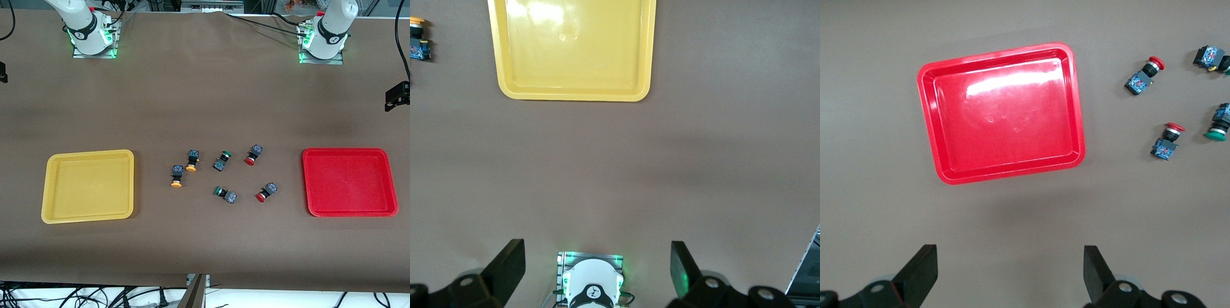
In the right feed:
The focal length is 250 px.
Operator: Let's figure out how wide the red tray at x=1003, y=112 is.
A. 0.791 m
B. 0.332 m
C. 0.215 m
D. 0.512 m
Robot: B. 0.332 m
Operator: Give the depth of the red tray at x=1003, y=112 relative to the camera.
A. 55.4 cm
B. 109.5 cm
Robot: A. 55.4 cm
